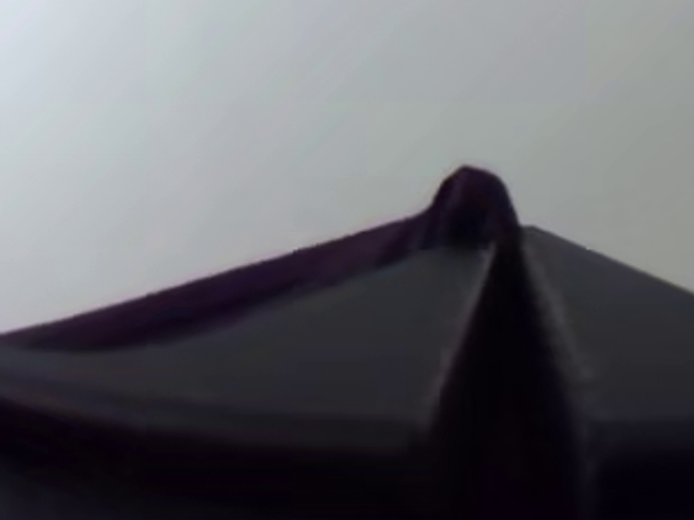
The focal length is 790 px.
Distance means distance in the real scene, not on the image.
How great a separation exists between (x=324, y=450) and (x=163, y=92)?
709 millimetres

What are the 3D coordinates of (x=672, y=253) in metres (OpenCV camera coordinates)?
(0.238, 0.002, 0.551)

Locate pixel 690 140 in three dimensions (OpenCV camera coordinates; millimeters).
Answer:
(256, -83, 545)

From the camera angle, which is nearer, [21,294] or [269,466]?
[269,466]

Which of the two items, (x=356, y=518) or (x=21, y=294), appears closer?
(x=356, y=518)

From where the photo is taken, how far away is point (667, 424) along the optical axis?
0.04 meters

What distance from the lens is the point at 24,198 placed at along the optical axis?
2.541 ft

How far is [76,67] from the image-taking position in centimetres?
75.5

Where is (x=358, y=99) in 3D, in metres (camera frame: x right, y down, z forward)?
(0.009, -0.132, 0.642)

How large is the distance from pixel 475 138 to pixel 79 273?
15.98 inches

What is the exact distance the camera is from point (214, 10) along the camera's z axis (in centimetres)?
69.6

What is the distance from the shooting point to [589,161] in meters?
0.57

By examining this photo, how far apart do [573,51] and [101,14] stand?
0.47 meters

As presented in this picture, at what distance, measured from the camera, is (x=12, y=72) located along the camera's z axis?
0.79 m

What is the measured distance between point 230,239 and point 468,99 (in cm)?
23.8

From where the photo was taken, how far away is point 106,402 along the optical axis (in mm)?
46

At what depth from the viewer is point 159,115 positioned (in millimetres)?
714

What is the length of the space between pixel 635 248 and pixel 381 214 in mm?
201

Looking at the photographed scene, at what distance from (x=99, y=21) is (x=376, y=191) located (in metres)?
0.35

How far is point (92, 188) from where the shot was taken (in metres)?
0.74

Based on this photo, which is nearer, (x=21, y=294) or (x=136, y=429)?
(x=136, y=429)
